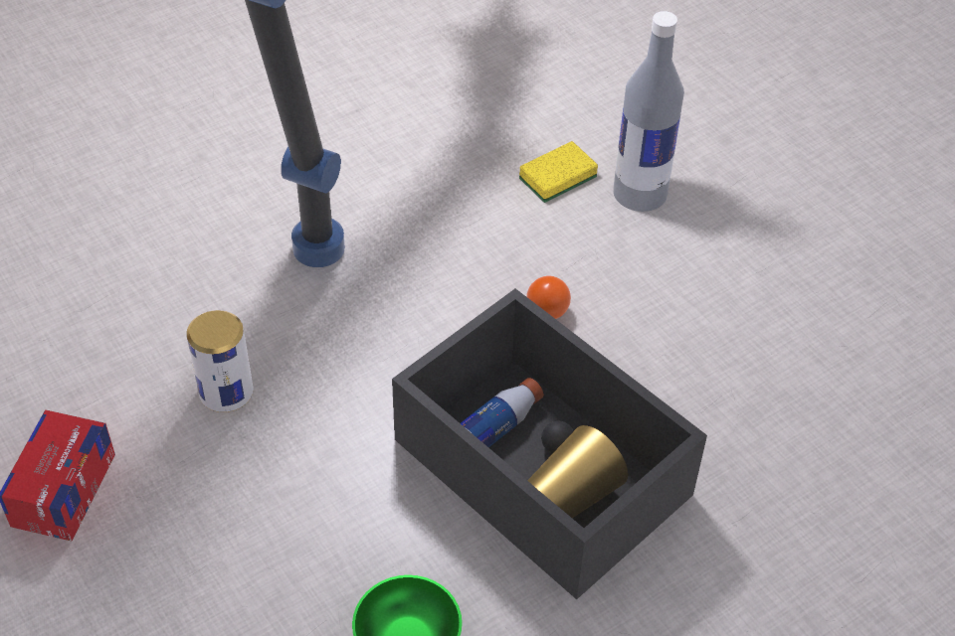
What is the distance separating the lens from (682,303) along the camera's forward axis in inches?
75.12

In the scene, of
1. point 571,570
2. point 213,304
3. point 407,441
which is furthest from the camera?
point 213,304

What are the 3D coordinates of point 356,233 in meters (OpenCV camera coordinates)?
(-0.163, -0.115, 1.980)

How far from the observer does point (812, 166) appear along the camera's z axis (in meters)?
2.079

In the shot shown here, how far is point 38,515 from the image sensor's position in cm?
163.3

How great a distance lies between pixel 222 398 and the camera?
175.6 cm

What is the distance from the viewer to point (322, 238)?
1.913m

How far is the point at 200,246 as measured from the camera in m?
1.958

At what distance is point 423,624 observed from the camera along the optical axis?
159.6cm

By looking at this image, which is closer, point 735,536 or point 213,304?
point 735,536

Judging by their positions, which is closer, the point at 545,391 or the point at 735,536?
the point at 735,536

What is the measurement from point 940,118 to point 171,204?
1117 mm

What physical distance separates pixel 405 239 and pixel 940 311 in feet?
2.330

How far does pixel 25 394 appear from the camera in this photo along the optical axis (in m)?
1.795

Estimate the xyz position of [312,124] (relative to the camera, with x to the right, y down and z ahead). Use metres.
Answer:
(-0.197, -0.232, 1.752)

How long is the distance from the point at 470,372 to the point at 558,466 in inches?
7.56

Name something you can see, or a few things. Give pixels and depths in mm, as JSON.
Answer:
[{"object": "ball", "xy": [550, 295], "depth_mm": 1844}, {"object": "box", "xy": [57, 475], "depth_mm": 1641}]

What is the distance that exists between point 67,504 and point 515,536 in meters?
0.501
